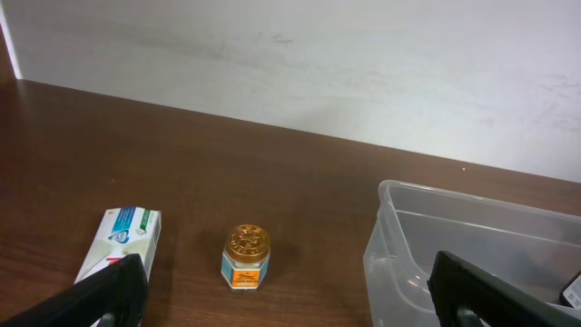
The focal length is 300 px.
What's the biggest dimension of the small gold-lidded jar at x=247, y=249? ~59 millimetres
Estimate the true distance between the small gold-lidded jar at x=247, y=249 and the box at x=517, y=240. ~290 millimetres
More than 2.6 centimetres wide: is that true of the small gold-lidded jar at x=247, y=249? Yes
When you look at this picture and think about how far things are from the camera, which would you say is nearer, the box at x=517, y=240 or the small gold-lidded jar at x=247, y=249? The small gold-lidded jar
